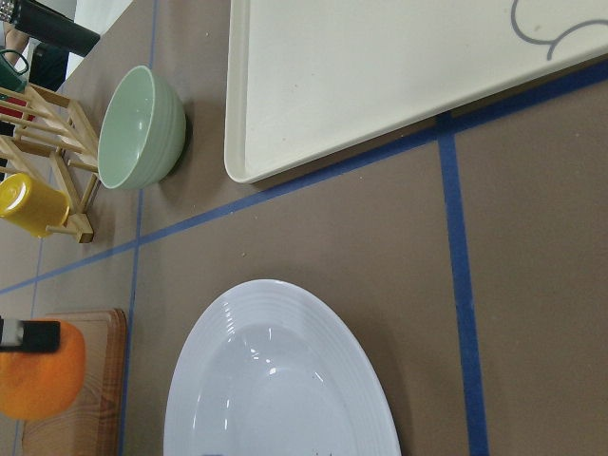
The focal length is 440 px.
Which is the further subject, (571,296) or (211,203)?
(211,203)

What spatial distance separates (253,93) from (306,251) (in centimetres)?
16.4

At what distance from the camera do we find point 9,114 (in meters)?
0.717

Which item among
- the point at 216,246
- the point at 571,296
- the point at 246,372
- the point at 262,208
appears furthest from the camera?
the point at 216,246

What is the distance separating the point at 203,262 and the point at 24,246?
66.1cm

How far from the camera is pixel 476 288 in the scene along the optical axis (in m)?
0.232

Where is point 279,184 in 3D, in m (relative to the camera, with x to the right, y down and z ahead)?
(-0.020, -0.034, 0.359)

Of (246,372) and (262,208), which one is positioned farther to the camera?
(262,208)

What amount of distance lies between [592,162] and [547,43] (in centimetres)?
6.8

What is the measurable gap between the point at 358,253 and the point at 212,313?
0.403ft

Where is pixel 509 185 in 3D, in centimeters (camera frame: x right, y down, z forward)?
(10.7, -2.1, 22.9)

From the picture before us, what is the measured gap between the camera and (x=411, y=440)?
24.3 cm

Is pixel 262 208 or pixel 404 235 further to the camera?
pixel 262 208

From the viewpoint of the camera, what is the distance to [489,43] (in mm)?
247

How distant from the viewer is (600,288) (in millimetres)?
193

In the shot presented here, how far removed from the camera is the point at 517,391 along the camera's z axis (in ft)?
0.688

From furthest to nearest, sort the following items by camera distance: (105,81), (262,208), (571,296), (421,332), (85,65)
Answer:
1. (85,65)
2. (105,81)
3. (262,208)
4. (421,332)
5. (571,296)

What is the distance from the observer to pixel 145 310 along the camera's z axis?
1.587 ft

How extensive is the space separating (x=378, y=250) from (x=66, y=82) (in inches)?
33.41

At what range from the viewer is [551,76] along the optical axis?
0.223 metres

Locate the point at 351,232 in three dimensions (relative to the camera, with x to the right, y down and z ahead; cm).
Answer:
(3.2, 0.4, 29.8)

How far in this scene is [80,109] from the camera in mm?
759

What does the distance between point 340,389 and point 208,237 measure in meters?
0.223
